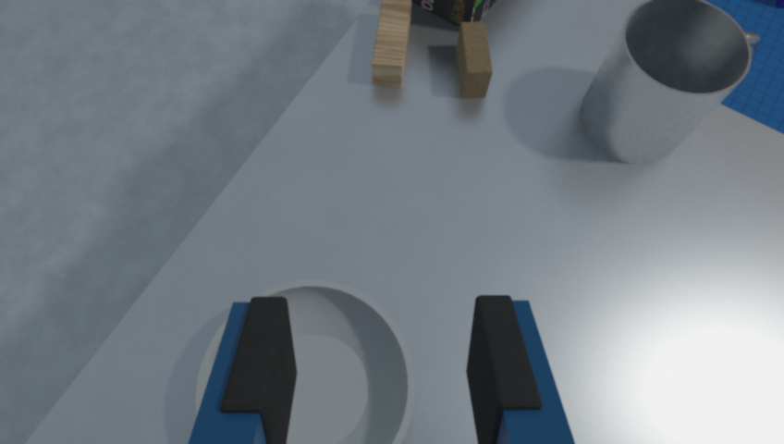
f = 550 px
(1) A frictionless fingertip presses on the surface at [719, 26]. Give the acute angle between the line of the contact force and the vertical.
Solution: about 90°
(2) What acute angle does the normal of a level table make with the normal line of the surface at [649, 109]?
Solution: about 90°
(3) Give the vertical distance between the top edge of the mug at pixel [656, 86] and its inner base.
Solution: about 0.083 m
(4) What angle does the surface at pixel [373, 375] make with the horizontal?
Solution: about 29°
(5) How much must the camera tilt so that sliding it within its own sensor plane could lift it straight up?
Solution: about 67°
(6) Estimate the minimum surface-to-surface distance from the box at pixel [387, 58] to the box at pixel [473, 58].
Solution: about 0.043 m
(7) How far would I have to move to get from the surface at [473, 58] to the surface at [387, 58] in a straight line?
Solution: about 0.069 m
